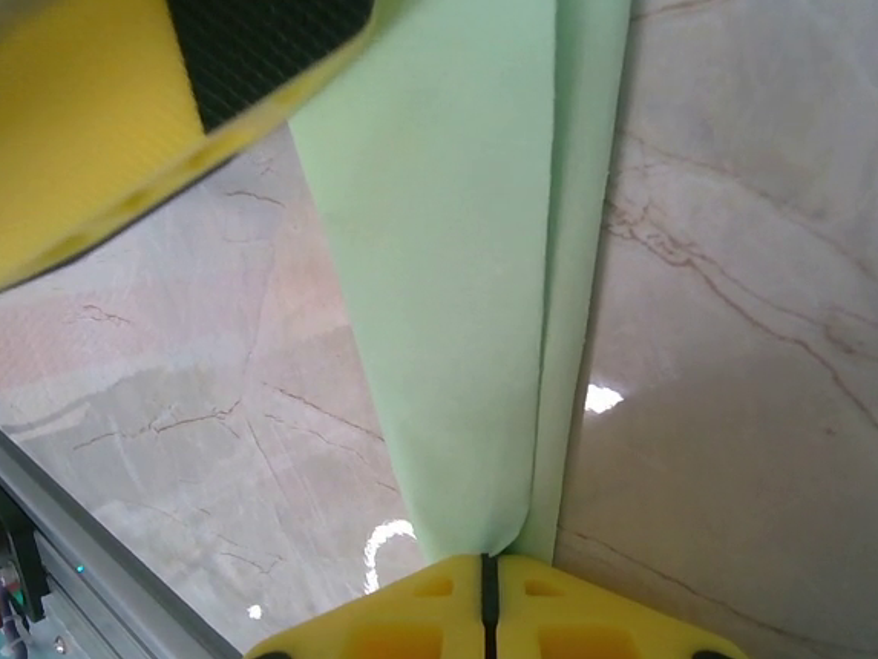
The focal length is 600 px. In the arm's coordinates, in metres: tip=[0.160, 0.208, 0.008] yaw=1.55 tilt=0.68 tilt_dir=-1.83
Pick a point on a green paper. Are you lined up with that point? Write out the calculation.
Green paper: pixel (463, 252)
Where the gripper would land if lowered straight down: (501, 578)
Error right in the picture ≈ -0.002 m
Error up in the picture ≈ 0.052 m
Picture right, in the arm's axes = (cos(yaw), sin(yaw)) = (cos(1.55), sin(1.55)) = (0.021, 1.000)
Picture up, in the arm's axes = (-sin(yaw), cos(yaw)) = (-1.000, 0.021)
Move = error right · picture right + error up · picture up = -0.002 · (0.021, 1.000) + 0.052 · (-1.000, 0.021) = (-0.052, -0.001) m
Target = tip + move = (0.160, 0.208) + (-0.052, -0.001) = (0.108, 0.207) m
Length of the move = √((-0.052)² + (-0.001)²) = 0.052 m
Lined up (within 0.02 m)? 0.052 ≥ 0.02, so no
